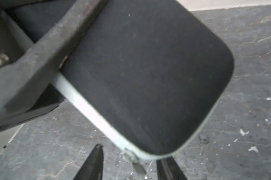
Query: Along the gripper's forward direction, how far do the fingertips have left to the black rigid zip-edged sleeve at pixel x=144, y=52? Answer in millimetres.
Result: ~14 millimetres.
